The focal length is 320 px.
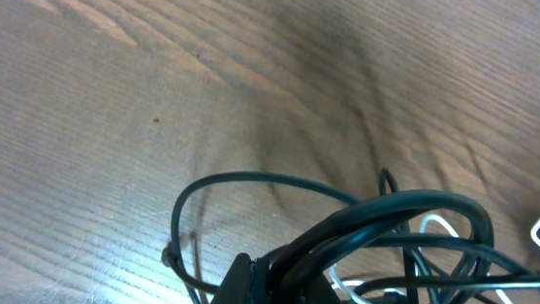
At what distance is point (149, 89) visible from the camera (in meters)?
0.24

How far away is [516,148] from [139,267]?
337 mm

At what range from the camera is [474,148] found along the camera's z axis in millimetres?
276

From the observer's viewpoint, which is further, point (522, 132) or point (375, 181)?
point (522, 132)

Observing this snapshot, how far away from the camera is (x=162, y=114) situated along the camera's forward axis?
243 millimetres

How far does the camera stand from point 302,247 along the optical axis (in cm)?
8.0

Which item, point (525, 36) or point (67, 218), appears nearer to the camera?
point (67, 218)

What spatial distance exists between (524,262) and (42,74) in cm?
42.4

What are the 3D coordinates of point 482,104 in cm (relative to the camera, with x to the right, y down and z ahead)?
(19.4, -4.3, 28.3)

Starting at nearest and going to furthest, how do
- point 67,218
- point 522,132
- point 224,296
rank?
1. point 224,296
2. point 67,218
3. point 522,132

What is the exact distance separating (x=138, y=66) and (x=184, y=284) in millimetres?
168

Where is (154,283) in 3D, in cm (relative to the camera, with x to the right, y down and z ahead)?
(-8.4, 9.5, 22.6)

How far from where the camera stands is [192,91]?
0.25 meters

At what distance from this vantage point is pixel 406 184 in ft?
0.86

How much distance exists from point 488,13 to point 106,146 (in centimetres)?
35.8

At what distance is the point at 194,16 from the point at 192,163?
0.12 m

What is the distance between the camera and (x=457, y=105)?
11.00 inches

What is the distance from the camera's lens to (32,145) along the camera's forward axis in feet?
0.75

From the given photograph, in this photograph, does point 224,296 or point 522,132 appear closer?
point 224,296

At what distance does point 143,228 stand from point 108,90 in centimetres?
10.7

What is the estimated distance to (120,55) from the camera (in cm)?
24.4

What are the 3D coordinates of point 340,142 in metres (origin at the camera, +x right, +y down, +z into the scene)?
(0.058, -0.008, 0.260)

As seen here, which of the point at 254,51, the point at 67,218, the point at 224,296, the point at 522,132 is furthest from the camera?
the point at 522,132
